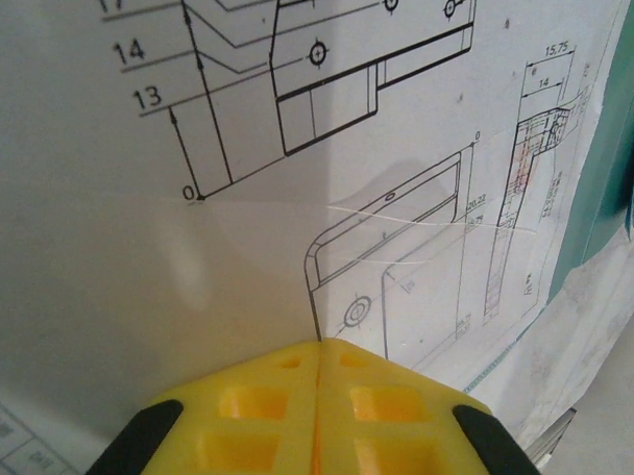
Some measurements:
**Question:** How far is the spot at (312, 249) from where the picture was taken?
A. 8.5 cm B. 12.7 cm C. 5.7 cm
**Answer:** A

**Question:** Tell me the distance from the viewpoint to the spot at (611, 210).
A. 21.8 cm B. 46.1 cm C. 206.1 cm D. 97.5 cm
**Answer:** A

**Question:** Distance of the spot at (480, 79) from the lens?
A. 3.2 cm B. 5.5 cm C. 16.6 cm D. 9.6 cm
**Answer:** D

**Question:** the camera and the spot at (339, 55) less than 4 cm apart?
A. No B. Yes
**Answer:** A

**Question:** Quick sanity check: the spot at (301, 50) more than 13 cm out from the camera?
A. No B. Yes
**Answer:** A

